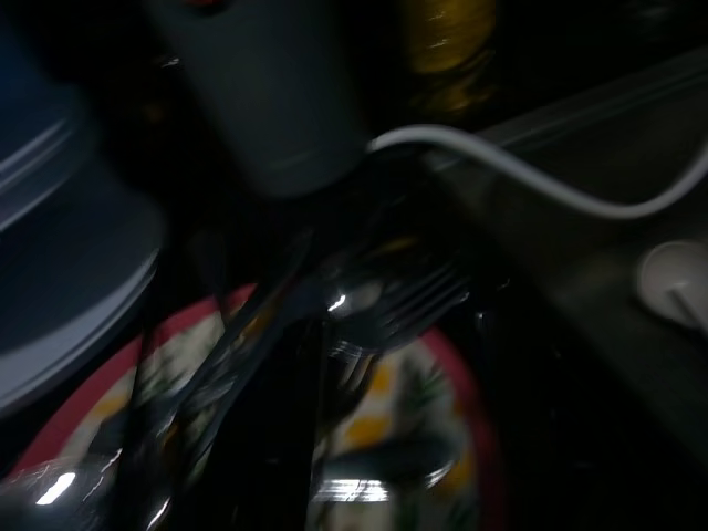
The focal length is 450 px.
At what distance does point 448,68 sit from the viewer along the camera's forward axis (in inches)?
14.35

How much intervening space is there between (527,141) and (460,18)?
11.5 cm

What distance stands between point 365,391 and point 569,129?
314mm

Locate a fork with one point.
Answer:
(415, 304)

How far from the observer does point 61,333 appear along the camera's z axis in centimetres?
26.2

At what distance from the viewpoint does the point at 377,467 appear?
0.164 metres

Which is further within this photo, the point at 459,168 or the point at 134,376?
the point at 459,168

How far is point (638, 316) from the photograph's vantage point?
0.433 m

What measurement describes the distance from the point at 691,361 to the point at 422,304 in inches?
13.16

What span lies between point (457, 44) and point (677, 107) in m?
0.197

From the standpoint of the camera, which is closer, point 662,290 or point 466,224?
point 466,224

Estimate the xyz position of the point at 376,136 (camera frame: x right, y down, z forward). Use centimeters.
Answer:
(1.4, -10.2, 35.8)

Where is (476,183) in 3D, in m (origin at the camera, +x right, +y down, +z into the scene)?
(0.092, -0.064, 0.350)

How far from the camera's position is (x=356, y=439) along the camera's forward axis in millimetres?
173

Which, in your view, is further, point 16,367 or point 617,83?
point 617,83

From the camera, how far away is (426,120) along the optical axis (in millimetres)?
375

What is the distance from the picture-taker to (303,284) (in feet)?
0.753

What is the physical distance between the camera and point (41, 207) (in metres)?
0.221
